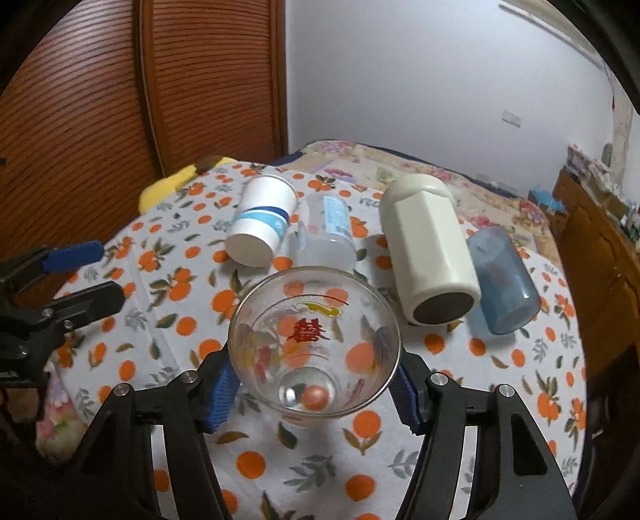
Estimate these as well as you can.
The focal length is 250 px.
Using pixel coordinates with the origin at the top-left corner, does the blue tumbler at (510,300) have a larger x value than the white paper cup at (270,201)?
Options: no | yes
yes
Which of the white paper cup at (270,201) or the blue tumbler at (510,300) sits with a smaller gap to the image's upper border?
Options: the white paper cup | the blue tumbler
the white paper cup
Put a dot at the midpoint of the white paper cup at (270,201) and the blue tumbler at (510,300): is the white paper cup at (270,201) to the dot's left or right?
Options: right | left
left
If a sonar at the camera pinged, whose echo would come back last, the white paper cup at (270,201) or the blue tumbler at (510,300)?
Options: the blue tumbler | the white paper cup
the white paper cup
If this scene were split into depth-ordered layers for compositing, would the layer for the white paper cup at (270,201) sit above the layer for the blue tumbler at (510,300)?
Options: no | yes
no
